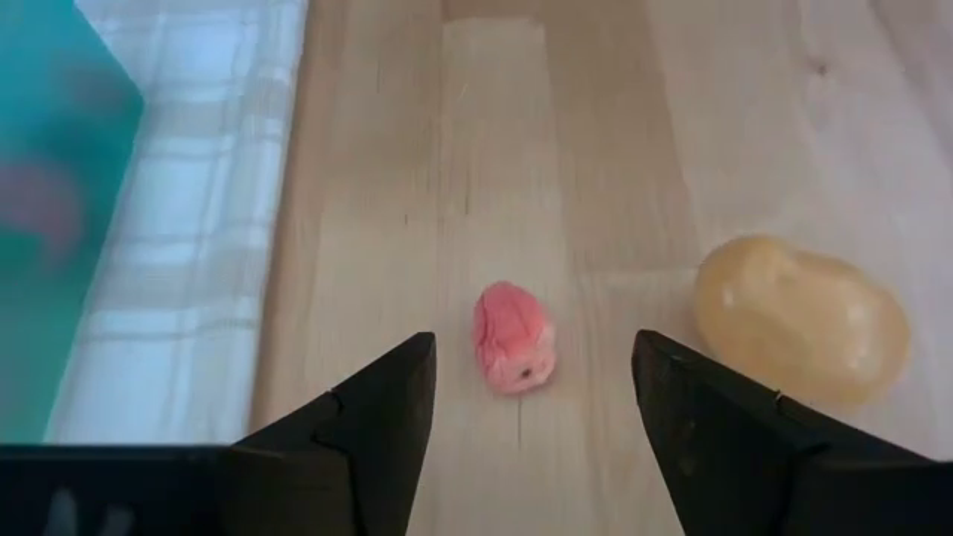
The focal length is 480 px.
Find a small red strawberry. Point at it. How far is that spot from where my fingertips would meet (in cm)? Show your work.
Where the fingertips would meet: pixel (525, 357), depth ~ 11.0 cm
Small red strawberry: pixel (512, 341), depth ~ 14.4 cm
Forward = object depth - fingertip depth = 14.4 - 11.0 = 3.4 cm
Right of the fingertips ~ -0.1 cm
Down from the fingertips ~ 0.1 cm
Total distance = sqrt(forward**2 + right**2 + down**2) = sqrt(3.4**2 + (-0.1)**2 + 0.1**2) = 3.4 cm
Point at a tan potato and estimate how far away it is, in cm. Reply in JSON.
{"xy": [800, 316], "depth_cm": 12.7}
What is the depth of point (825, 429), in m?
0.06
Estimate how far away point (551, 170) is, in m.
0.19
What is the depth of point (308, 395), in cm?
16.3
